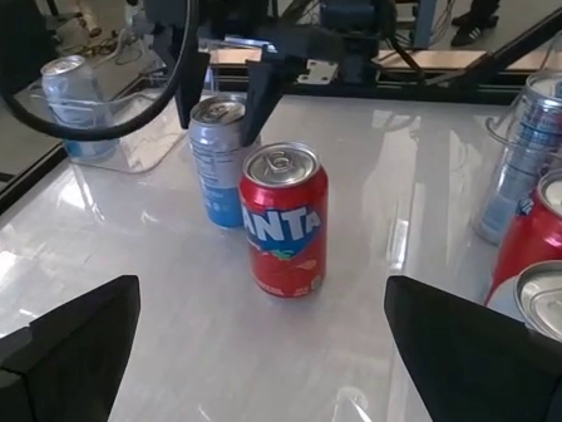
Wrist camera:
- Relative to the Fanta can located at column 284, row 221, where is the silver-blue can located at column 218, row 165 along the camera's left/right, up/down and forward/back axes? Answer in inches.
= left by 1.9, then up by 2.1, then forward by 3.7
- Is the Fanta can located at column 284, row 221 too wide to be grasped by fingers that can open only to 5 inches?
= no
